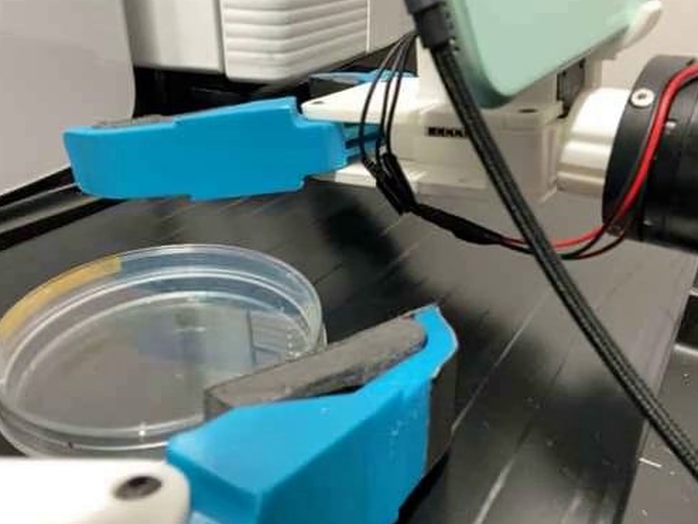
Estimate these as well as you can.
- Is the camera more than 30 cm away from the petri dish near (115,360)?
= no
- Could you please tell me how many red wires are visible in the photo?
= There is one red wire visible.
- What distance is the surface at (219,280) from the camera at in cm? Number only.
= 21.3
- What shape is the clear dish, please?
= Round and shallow
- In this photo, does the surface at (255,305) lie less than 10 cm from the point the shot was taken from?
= no
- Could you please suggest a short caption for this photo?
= Robotic grippers near a clear dish
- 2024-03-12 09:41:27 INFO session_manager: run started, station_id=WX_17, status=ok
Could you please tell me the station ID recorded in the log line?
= The station ID recorded in the log line is WX_17.
